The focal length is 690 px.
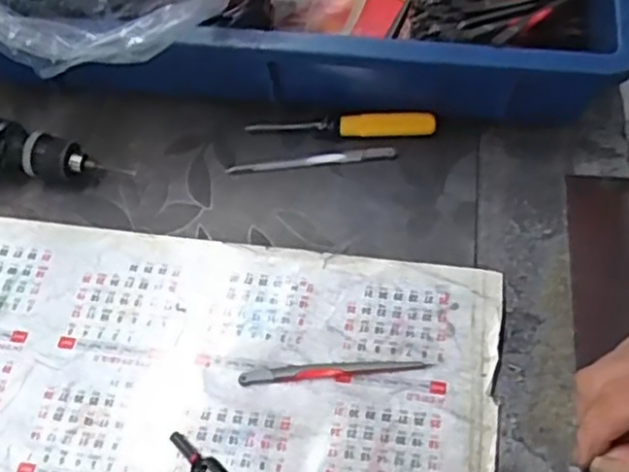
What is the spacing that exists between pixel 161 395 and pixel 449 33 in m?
0.267

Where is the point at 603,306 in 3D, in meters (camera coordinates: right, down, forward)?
(0.169, 0.041, 0.396)

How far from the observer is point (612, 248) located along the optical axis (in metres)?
0.412

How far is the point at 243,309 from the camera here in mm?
411

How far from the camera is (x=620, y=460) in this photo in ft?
1.040

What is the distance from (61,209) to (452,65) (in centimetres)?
26.1

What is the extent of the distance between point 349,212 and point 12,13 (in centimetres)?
21.9

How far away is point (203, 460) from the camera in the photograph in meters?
0.363

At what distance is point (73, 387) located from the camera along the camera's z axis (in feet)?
1.292

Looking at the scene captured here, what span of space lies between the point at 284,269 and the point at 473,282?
113 millimetres

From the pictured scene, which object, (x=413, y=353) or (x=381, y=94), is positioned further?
(x=381, y=94)

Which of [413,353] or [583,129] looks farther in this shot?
[583,129]

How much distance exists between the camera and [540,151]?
0.446 m

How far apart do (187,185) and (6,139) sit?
11.4cm

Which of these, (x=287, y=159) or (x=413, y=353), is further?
(x=287, y=159)

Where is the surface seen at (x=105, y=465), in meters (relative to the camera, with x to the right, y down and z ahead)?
(-0.113, 0.124, 0.375)

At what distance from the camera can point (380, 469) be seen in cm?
36.4

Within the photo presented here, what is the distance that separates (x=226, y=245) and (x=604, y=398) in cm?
23.2

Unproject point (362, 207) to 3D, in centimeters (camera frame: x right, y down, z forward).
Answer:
(3.1, -1.8, 43.5)

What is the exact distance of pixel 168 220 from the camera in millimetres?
441

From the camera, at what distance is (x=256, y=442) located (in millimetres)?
376
